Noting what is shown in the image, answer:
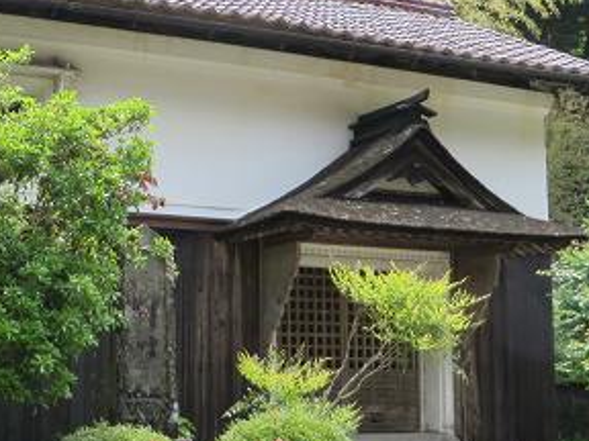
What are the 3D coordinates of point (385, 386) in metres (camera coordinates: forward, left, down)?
(14.16, -1.27, 2.38)

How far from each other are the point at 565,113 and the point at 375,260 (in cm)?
1133

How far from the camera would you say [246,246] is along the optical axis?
11847mm

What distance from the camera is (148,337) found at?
827 centimetres

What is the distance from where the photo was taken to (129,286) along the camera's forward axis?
8.34 m

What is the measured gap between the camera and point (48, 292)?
6236 mm

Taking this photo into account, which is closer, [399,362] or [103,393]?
[103,393]

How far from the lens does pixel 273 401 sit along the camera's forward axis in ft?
31.3

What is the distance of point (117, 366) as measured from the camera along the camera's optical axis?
8161 mm

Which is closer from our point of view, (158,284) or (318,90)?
(158,284)

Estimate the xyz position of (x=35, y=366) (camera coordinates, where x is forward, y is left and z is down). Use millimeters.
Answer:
(5947, 1605, 908)

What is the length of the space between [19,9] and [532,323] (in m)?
7.86

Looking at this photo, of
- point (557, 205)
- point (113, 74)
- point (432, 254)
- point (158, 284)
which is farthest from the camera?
point (557, 205)

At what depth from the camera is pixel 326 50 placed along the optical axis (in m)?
12.3

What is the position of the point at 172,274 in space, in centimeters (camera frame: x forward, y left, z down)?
(837, 105, 47)

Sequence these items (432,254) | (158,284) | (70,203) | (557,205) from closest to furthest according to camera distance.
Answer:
(70,203) → (158,284) → (432,254) → (557,205)

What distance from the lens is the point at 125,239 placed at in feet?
22.2

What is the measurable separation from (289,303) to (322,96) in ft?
8.93

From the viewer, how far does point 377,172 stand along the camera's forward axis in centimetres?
1200

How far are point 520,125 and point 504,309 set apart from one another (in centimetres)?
264

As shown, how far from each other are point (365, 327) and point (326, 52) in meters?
3.83

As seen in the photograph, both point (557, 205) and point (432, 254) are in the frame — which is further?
point (557, 205)

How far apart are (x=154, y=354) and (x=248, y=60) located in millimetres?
4932
